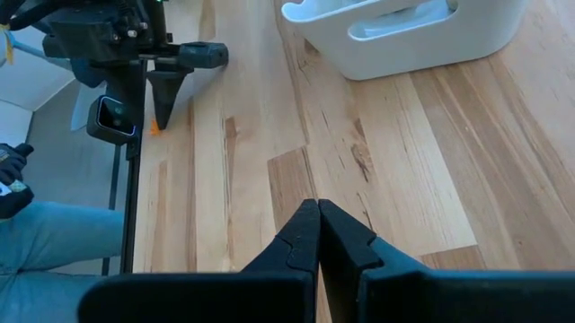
Prompt: From the camera, how far is the surface at (400, 257)?
A: 2.2 cm
B: 1.3 cm
C: 3.8 cm
D: 6.4 cm
Response: D

Prompt: Distance of the surface at (466, 154) from the lens?
A: 9.1 cm
B: 18.1 cm
Response: B

Prompt: Tell me how far into the scene the surface at (222, 265) sits, measured from the camera.
A: 41.3 cm
B: 15.2 cm
C: 9.2 cm
D: 25.1 cm
Response: D

Prompt: I want to know how far the surface at (131, 62) is from the camera.
A: 17.0 cm
B: 30.6 cm
Response: B

Prompt: How much more distant from the viewpoint is the surface at (438, 97) than the surface at (548, 205)?
A: 4.6 cm
B: 2.3 cm
Response: A

Prompt: How far does the surface at (16, 93) lie from the point of view of this shot?
A: 277.8 cm
B: 130.3 cm
C: 1262.7 cm
D: 592.2 cm
Response: A

Prompt: How far would I have to move to get from the surface at (400, 257) to the surface at (438, 97) in a straight line?
A: 8.7 cm
B: 16.9 cm
Response: B

